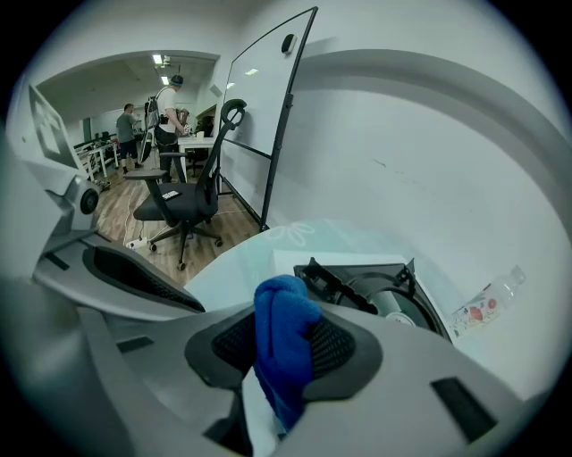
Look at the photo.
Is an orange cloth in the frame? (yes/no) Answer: no
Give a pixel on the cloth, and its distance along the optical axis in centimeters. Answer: (283, 344), 6.9 centimeters
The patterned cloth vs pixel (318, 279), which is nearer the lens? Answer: not in this picture
